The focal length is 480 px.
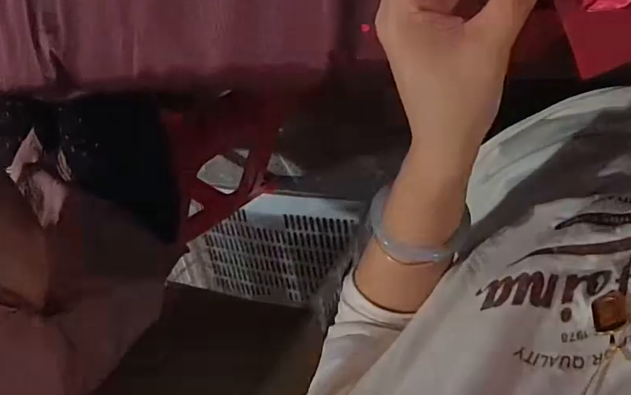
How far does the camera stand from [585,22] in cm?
19.5

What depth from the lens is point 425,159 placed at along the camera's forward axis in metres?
0.253

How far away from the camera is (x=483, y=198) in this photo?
0.422m

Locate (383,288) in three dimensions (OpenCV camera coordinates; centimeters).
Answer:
(4.7, 6.6, 34.3)

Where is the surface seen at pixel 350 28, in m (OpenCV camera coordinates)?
(0.019, -0.097, 0.266)

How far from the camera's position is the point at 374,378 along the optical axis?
0.932 feet

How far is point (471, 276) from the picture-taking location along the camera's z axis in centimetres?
30.5

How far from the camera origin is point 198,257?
155.4 centimetres

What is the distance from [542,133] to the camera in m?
0.416

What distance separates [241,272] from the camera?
1.508 m

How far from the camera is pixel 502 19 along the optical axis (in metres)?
0.193
